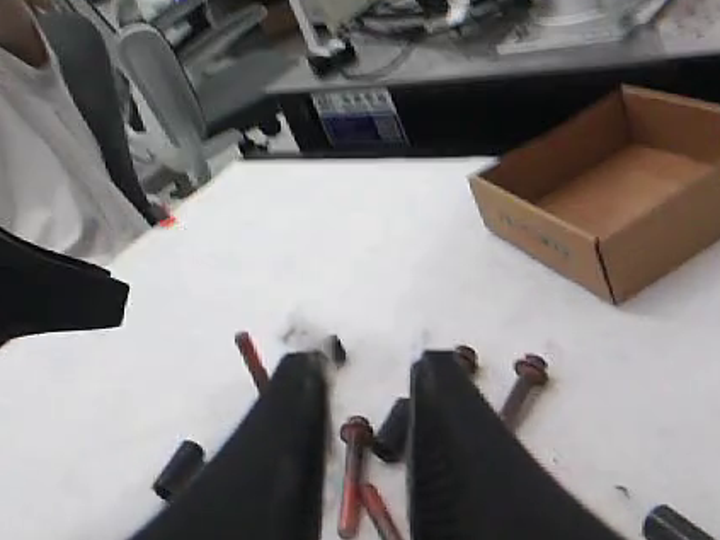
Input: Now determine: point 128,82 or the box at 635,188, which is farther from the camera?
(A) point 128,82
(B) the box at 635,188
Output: A
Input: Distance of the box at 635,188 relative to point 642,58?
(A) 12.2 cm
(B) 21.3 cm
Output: A
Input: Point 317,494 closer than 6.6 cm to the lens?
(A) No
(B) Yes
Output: A
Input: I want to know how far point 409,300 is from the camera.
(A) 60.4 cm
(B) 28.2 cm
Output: A
